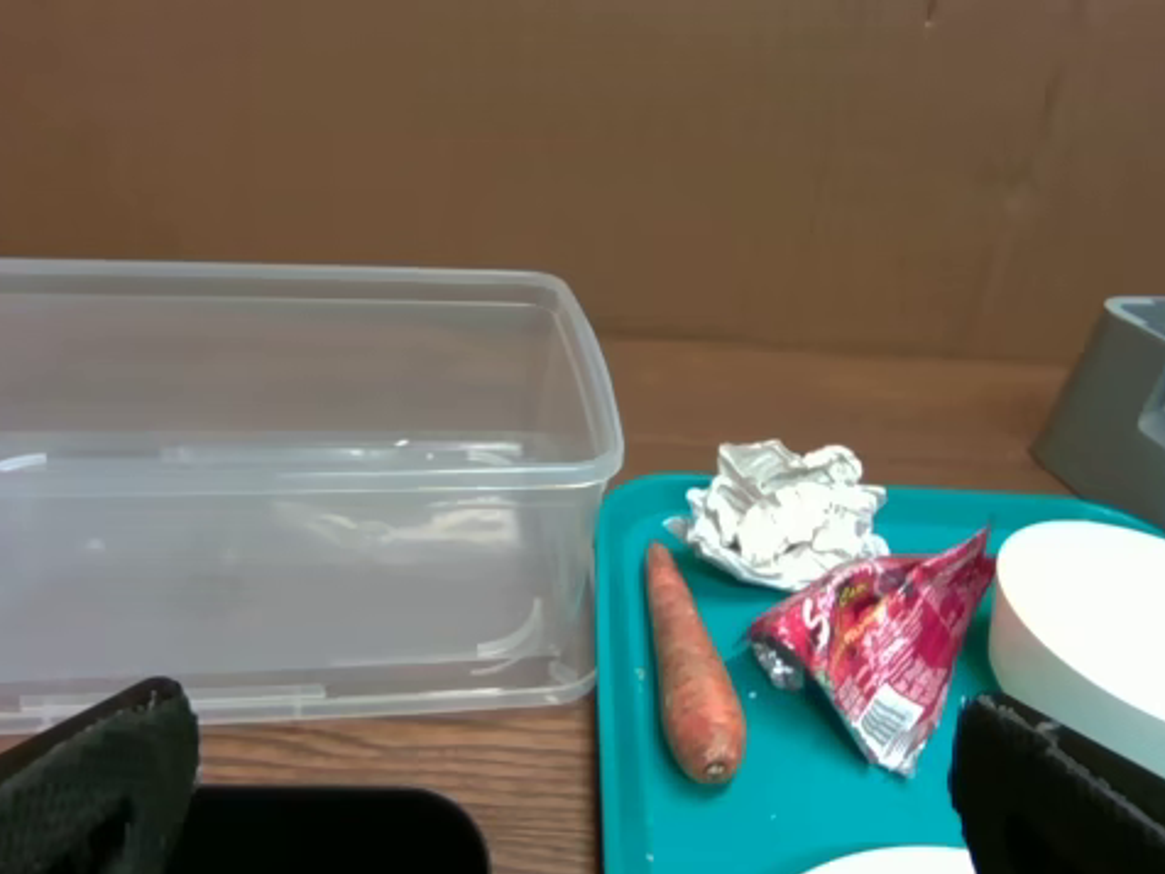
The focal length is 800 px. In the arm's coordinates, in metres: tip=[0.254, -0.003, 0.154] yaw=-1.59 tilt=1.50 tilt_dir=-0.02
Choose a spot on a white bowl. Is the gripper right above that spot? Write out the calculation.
White bowl: at (1149, 647)
Going straight down, the gripper lands: below the image
Offset right in the image ≈ 0.222 m
Offset up in the image ≈ 0.149 m
Image right, in the arm's axes = (cos(yaw), sin(yaw)) = (cos(-1.59), sin(-1.59)) = (-0.019, -1.000)
Image up, in the arm's axes = (-sin(yaw), cos(yaw)) = (1.000, -0.019)
Move = offset right * image right + offset up * image up = 0.222 * (-0.019, -1.000) + 0.149 * (1.000, -0.019) = (0.145, -0.225) m
New position = tip + move = (0.254, -0.003) + (0.145, -0.225) = (0.399, -0.228) m
Distance to move = sqrt(0.145^2 + (-0.225)^2) = 0.268 m
Lined up (within 0.02 m)? 0.268 >= 0.02, so no
